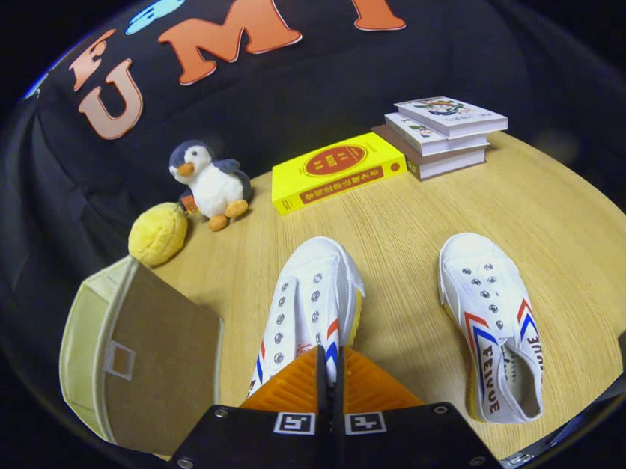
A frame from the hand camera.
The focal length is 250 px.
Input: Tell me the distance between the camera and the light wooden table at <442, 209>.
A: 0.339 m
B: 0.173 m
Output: A
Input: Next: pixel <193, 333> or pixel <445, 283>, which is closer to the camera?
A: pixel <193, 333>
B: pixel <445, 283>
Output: B
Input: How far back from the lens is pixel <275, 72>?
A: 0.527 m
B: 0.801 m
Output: A
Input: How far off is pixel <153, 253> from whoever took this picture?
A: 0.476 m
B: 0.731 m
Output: A
